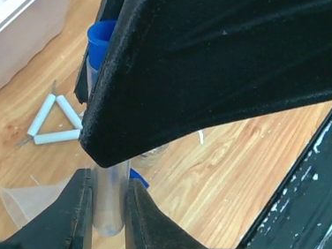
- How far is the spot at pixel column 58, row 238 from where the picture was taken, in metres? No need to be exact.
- 0.08 metres
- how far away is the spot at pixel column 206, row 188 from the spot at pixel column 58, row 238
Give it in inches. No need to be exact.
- 14 inches
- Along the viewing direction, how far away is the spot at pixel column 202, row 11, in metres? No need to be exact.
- 0.07 metres
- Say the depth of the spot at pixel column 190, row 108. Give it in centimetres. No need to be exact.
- 9 centimetres
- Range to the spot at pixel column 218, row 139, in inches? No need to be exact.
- 18 inches
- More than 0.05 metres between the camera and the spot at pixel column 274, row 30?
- Yes
